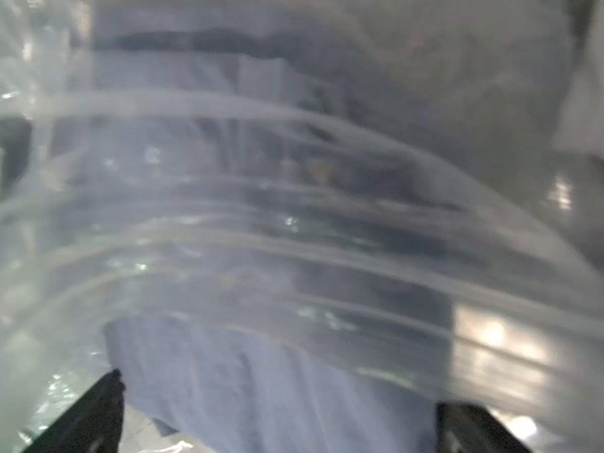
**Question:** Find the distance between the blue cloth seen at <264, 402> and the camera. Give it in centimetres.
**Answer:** 13.9 centimetres or so.

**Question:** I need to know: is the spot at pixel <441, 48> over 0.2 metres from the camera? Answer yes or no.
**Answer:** No.

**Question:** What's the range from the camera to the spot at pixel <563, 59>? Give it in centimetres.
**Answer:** Around 8.9 centimetres.

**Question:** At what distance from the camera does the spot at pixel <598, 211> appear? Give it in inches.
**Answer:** Around 3.8 inches.

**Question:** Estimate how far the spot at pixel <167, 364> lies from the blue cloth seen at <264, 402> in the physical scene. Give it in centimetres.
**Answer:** Looks like 5.1 centimetres.

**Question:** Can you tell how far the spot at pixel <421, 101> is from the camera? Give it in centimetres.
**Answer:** Roughly 10.4 centimetres.

